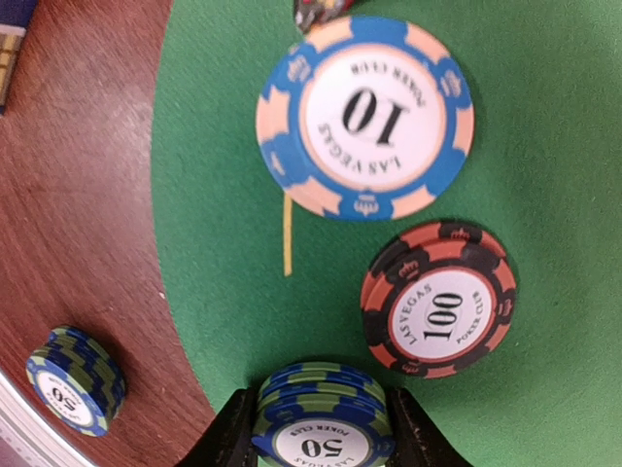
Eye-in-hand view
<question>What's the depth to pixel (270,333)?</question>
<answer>about 8.7 centimeters</answer>
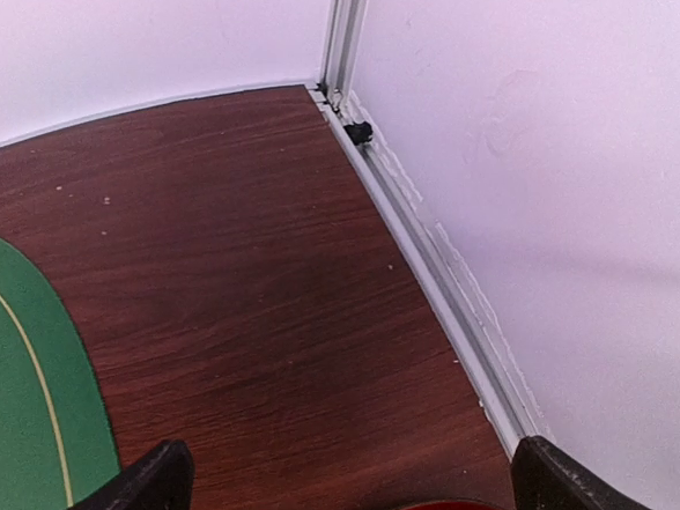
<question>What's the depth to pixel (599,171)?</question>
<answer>about 17.7 centimeters</answer>
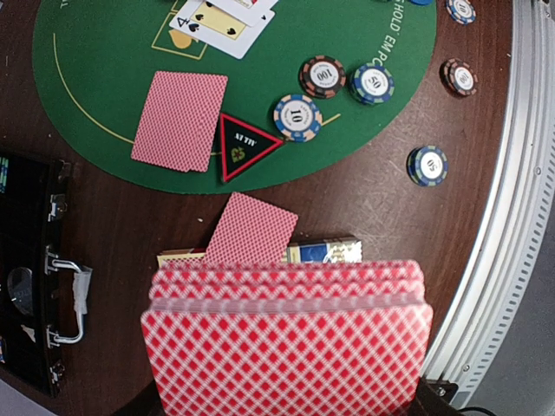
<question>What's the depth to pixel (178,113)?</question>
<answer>about 24.0 centimeters</answer>
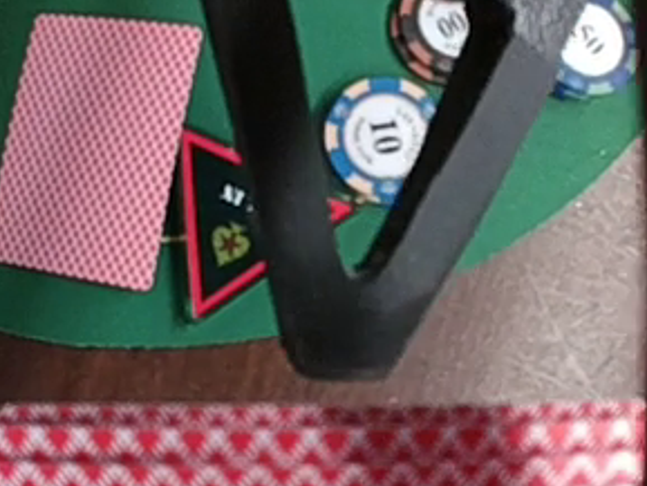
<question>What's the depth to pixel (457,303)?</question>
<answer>about 25.6 centimeters</answer>
